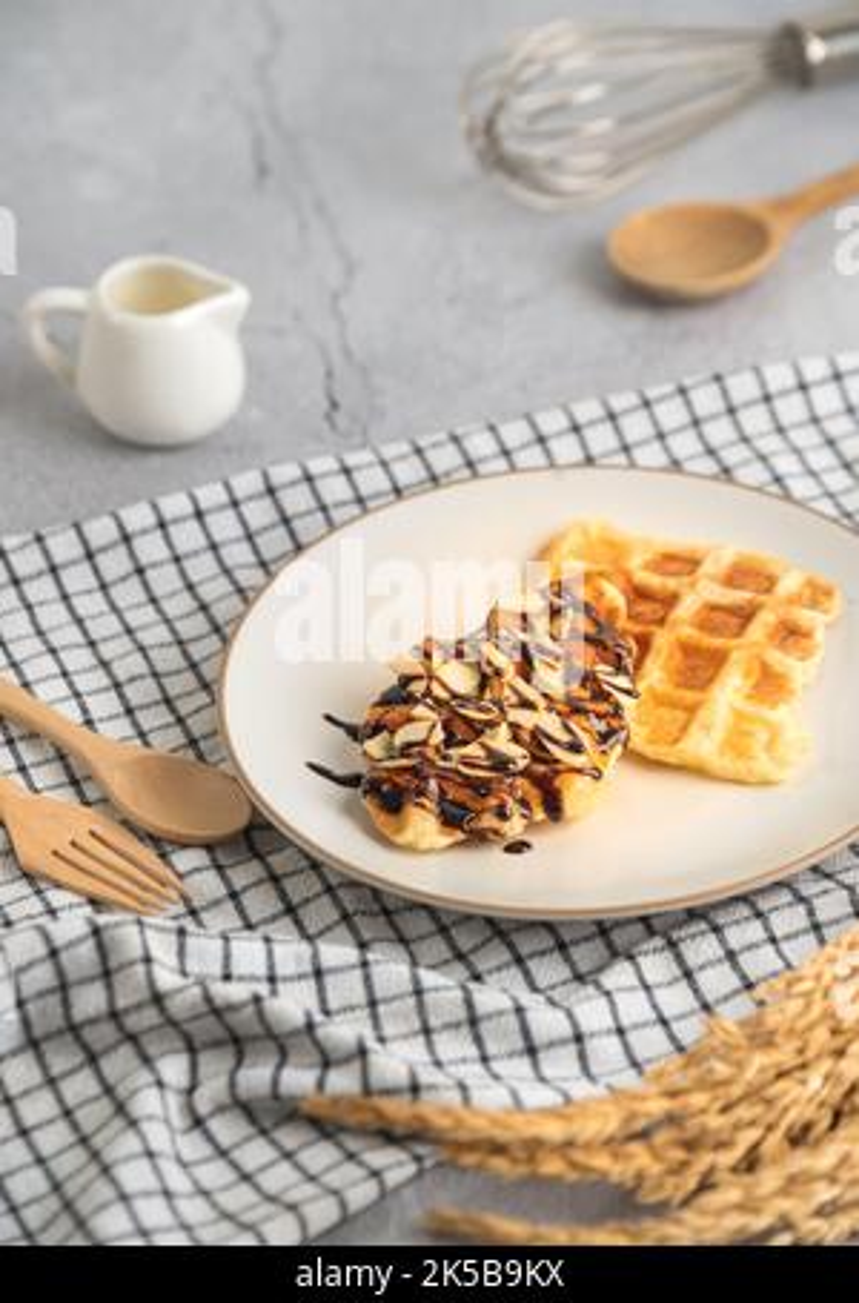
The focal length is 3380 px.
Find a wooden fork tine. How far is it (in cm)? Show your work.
Position in the image: (95, 886)
Opposite edges: (47, 863), (158, 912)
Apparent size = sqrt((158 - 47)^2 + (912 - 863)^2) = 121 px
Physical size ≈ 4.0 cm
Depth = focal length * physical size / apparent size = 3380 * 4.0 / 121 = 111.7 cm
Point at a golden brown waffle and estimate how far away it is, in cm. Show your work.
Position in the image: (499, 725)
Opposite edges: (373, 820), (619, 637)
Apparent size = sqrt((619 - 373)^2 + (820 - 637)^2) = 307 px
Physical size ≈ 10.0 cm
Depth = focal length * physical size / apparent size = 3380 * 10.0 / 307 = 110.1 cm
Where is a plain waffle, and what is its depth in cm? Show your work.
Position in the image: (711, 648)
Opposite edges: (602, 522), (800, 760)
Apparent size = sqrt((800 - 602)^2 + (760 - 522)^2) = 310 px
Physical size ≈ 10.8 cm
Depth = focal length * physical size / apparent size = 3380 * 10.8 / 310 = 117.8 cm
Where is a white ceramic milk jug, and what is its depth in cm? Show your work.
Position in the image: (150, 347)
Opposite edges: (24, 313), (244, 373)
Apparent size = sqrt((244 - 24)^2 + (373 - 313)^2) = 228 px
Physical size ≈ 9.1 cm
Depth = focal length * physical size / apparent size = 3380 * 9.1 / 228 = 134.9 cm
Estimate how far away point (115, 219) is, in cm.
152.7
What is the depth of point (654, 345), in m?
1.425
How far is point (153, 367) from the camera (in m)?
1.333
